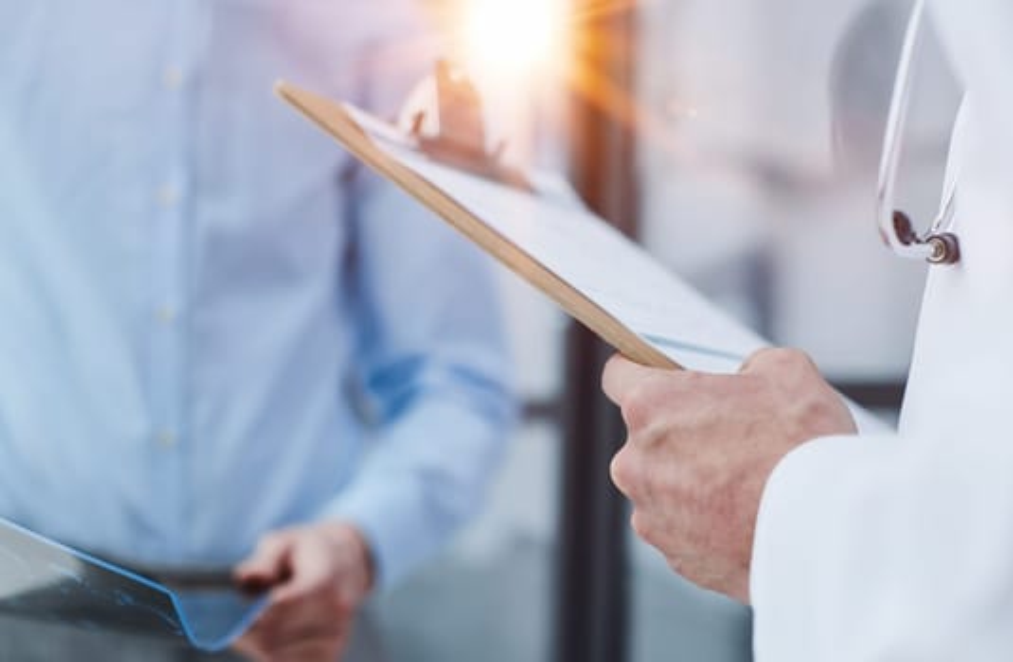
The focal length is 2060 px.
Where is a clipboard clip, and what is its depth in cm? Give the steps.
Position in the image: (459, 129)
Edge pixels: (423, 84), (527, 191)
Size in pixels = sqrt((527 - 423)**2 + (191 - 84)**2) = 149 px
True size ~ 7.6 cm
Depth = focal length * true size / size in pixels = 2060 * 7.6 / 149 = 105.1 cm
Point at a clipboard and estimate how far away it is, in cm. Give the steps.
Position in the image: (548, 248)
Edge pixels: (279, 82), (741, 362)
Size in pixels = sqrt((741 - 279)**2 + (362 - 82)**2) = 540 px
True size ~ 24.5 cm
Depth = focal length * true size / size in pixels = 2060 * 24.5 / 540 = 93.5 cm
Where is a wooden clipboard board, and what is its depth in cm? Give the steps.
Position in the image: (498, 241)
Edge pixels: (275, 89), (729, 369)
Size in pixels = sqrt((729 - 275)**2 + (369 - 89)**2) = 533 px
True size ~ 22.9 cm
Depth = focal length * true size / size in pixels = 2060 * 22.9 / 533 = 88.5 cm
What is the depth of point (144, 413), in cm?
142.7
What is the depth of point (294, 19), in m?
1.51
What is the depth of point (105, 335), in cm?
142.2
